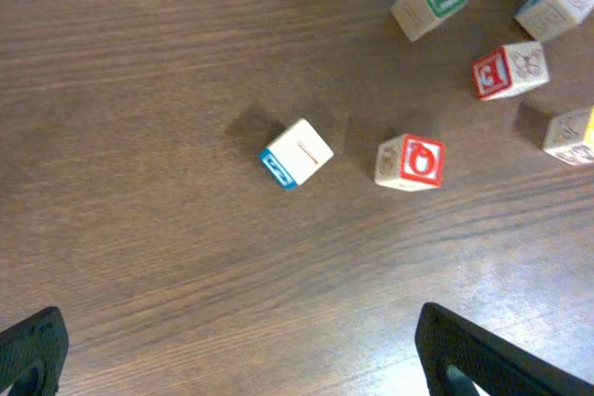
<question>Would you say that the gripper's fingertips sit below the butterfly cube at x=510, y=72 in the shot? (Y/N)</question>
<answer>Y</answer>
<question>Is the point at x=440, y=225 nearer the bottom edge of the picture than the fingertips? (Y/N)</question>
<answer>N</answer>
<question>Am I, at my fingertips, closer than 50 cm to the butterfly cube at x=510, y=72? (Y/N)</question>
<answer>Y</answer>
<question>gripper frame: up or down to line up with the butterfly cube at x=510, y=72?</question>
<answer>up</answer>
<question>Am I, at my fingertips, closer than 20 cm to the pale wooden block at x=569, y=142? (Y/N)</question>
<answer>N</answer>
